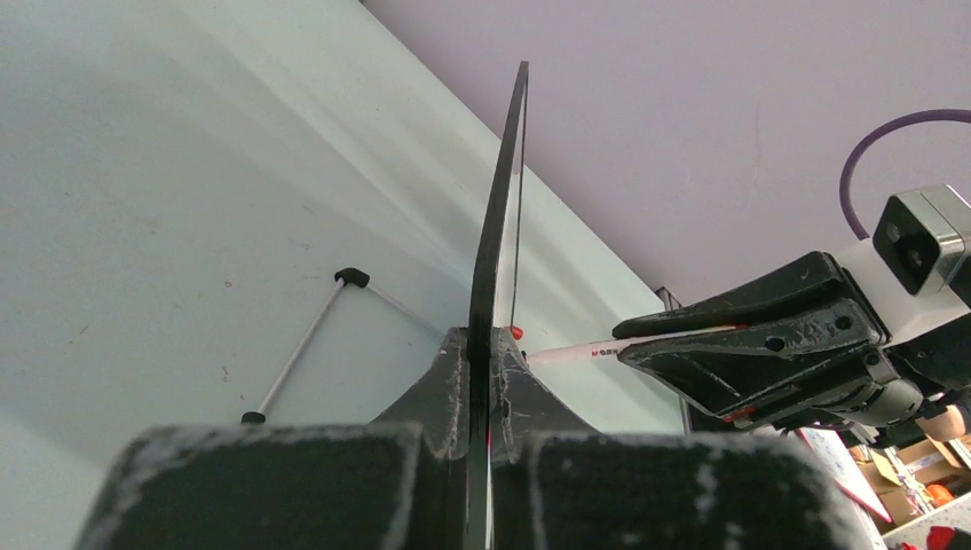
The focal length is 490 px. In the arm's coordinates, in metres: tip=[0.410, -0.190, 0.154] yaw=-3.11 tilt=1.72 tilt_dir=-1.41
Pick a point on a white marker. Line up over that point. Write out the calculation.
White marker: pixel (594, 350)
Where the gripper would land: (273, 521)
Gap right in the picture ≈ 0.117 m
Gap up in the picture ≈ 0.094 m
Picture right, in the arm's axes = (cos(yaw), sin(yaw)) = (cos(-3.11), sin(-3.11)) = (-1.000, -0.032)
Picture up, in the arm's axes = (-sin(yaw), cos(yaw)) = (0.032, -1.000)
Move = gap right * picture right + gap up * picture up = 0.117 * (-1.000, -0.032) + 0.094 * (0.032, -1.000) = (-0.114, -0.098) m
Target = tip + move = (0.410, -0.190) + (-0.114, -0.098) = (0.296, -0.288) m
Distance to move = sqrt((-0.114)^2 + (-0.098)^2) = 0.150 m
Lined up to begin with (within 0.02 m)? 0.150 >= 0.02, so no
